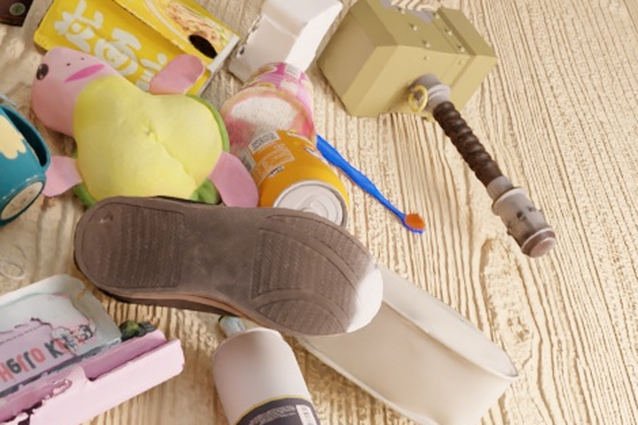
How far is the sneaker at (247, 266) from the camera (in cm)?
94.8
